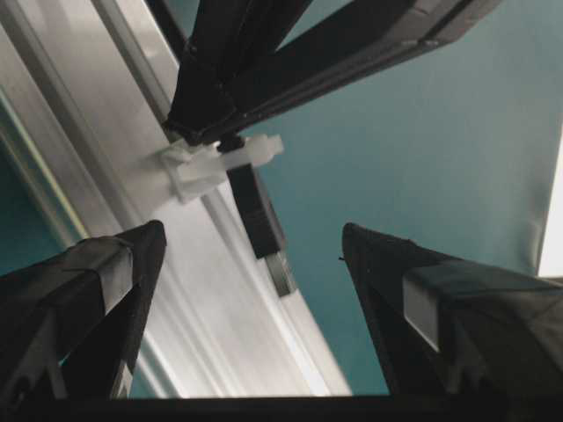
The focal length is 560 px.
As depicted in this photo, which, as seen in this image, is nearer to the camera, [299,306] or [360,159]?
[299,306]

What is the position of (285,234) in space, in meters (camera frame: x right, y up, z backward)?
(0.006, -0.011, -0.240)

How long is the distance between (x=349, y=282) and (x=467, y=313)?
6.81 inches

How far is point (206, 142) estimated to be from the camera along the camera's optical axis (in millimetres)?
158

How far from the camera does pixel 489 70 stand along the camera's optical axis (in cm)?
34.8

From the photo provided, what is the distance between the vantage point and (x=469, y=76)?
33.6cm

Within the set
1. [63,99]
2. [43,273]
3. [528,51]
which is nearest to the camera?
[43,273]

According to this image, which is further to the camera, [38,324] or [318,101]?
[318,101]

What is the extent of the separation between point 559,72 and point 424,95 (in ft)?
0.484

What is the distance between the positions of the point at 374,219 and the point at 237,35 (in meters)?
0.163

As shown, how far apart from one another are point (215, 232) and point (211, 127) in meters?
0.049

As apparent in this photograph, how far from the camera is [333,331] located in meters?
0.249

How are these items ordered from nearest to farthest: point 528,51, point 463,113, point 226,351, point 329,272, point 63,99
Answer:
1. point 63,99
2. point 226,351
3. point 329,272
4. point 463,113
5. point 528,51

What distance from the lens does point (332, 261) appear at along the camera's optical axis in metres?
0.254

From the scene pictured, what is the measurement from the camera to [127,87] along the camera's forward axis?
0.174m

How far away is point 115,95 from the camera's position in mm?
171

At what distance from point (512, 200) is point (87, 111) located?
0.888 ft

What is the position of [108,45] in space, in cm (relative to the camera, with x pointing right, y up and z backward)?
(-5.0, 5.0, -17.2)

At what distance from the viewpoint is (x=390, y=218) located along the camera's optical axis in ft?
0.920

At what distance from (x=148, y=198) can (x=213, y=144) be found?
0.090ft

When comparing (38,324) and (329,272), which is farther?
(329,272)

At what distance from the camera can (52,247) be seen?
18.1cm

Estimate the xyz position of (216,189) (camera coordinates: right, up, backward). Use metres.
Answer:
(-0.018, 0.006, -0.188)
